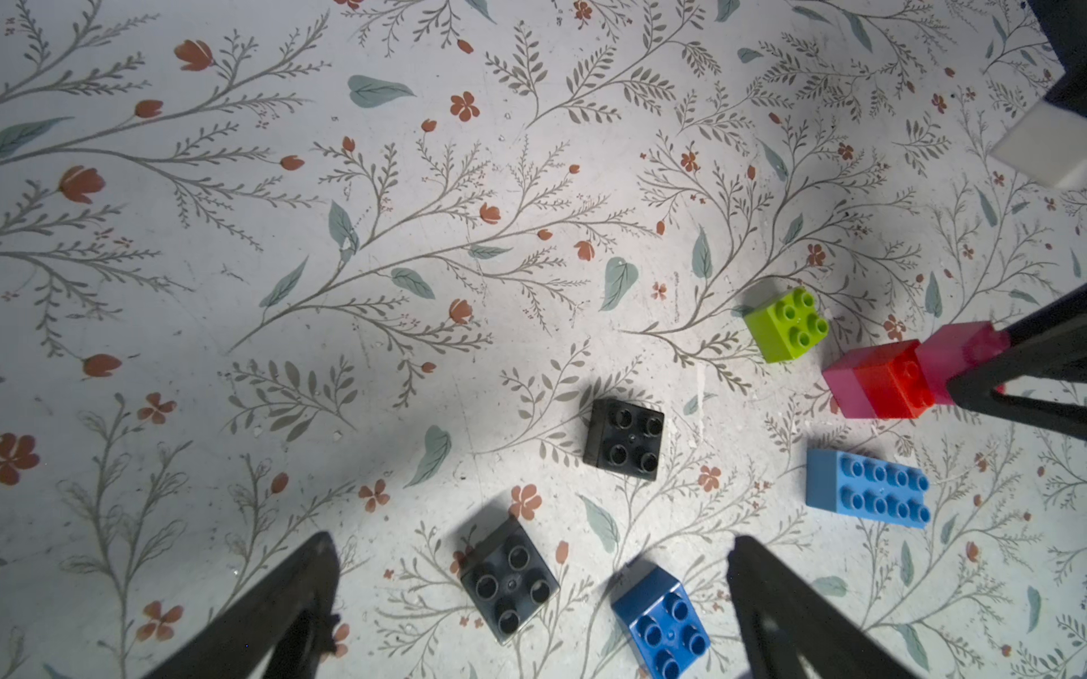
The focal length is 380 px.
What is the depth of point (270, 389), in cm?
16.6
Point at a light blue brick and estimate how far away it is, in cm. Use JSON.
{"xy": [855, 486], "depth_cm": 21.2}
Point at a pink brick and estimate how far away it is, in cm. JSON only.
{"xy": [964, 345], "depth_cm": 19.3}
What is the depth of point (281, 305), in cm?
17.3
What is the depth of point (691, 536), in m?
0.203
